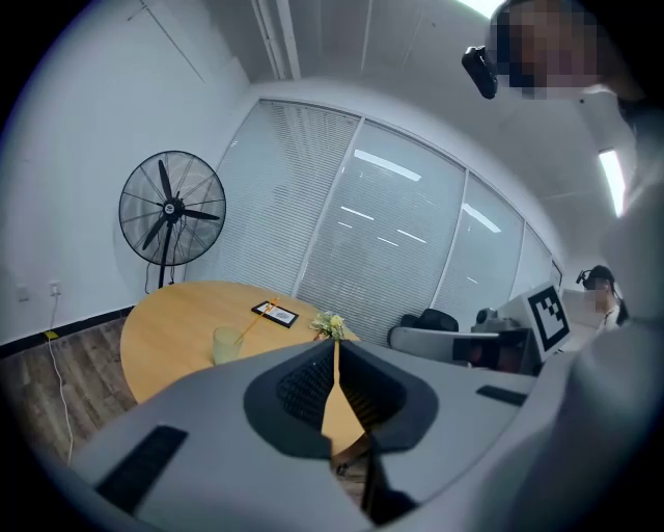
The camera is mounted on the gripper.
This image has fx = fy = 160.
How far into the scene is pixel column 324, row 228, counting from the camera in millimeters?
1146 mm
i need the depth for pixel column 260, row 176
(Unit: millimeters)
1124 mm
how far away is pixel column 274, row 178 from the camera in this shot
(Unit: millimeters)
1128 mm
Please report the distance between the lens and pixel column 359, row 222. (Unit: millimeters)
1144 mm
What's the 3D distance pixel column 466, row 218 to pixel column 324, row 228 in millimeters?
1273 mm
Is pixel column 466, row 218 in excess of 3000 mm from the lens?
No
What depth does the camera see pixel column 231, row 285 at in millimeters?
849 mm
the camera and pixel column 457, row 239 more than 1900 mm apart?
No
